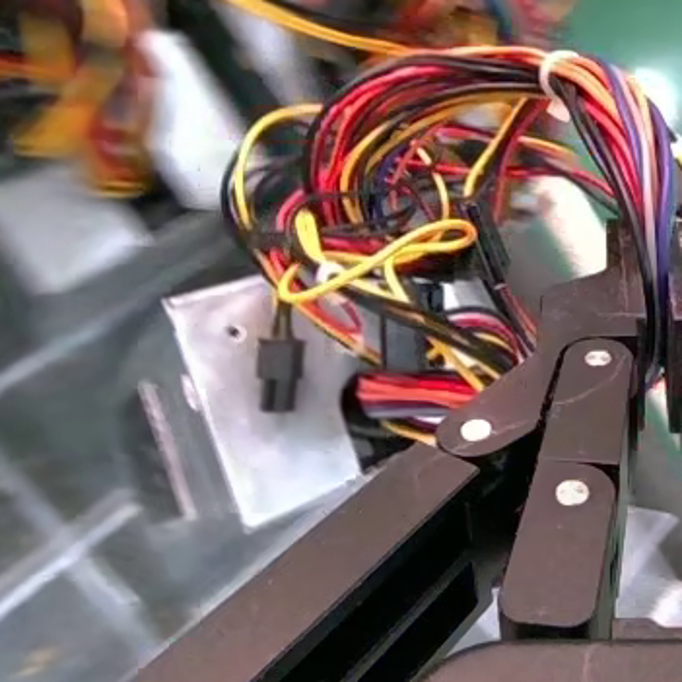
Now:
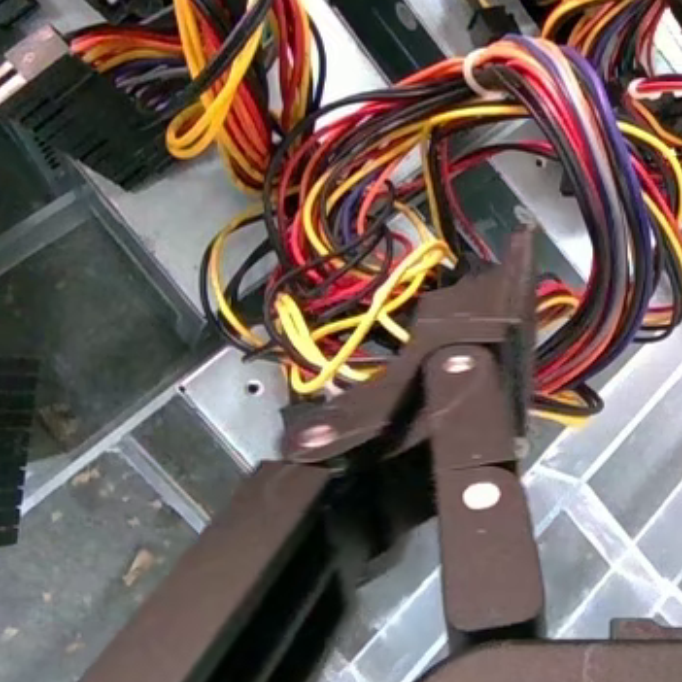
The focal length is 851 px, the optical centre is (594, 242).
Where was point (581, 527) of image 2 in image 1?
hidden
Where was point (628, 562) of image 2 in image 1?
hidden
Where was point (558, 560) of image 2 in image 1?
hidden
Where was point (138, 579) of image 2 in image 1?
out of view
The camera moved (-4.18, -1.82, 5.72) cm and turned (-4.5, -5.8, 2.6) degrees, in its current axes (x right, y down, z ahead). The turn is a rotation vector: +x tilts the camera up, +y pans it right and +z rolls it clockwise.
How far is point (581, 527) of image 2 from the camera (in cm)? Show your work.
Same point in image 1: hidden, so can't triangulate
Depth ≈ 39.4 cm
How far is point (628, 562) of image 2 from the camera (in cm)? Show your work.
Same point in image 1: hidden, so can't triangulate
Depth ≈ 40.6 cm
